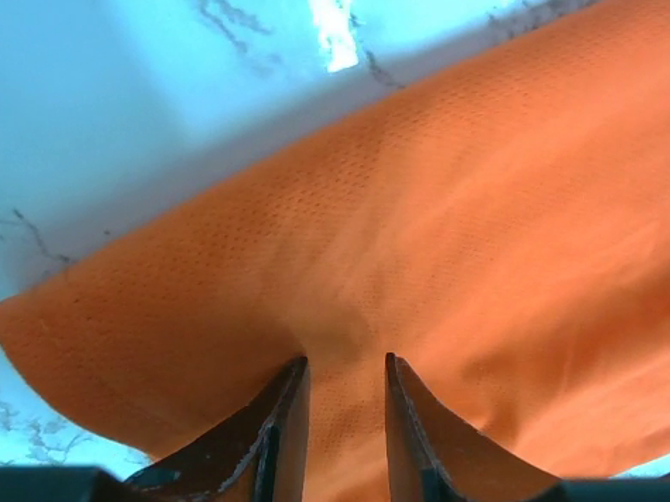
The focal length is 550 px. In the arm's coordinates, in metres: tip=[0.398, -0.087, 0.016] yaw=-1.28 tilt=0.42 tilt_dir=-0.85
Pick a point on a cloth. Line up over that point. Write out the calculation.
Cloth: at (553, 224)
Going straight down, the gripper lands at: (340, 362)
Offset right in the picture ≈ 0.065 m
Offset up in the picture ≈ 0.028 m
Picture right, in the arm's axes = (cos(yaw), sin(yaw)) = (cos(-1.28), sin(-1.28)) = (0.287, -0.958)
Picture up, in the arm's axes = (-sin(yaw), cos(yaw)) = (0.958, 0.287)
Move = offset right · picture right + offset up · picture up = 0.065 · (0.287, -0.958) + 0.028 · (0.958, 0.287) = (0.045, -0.054) m
New position = tip + move = (0.398, -0.087) + (0.045, -0.054) = (0.443, -0.141) m
Length of the move = √(0.045² + (-0.054)²) = 0.070 m
Lined up before moving (within 0.02 m)? 0.070 ≥ 0.02, so no
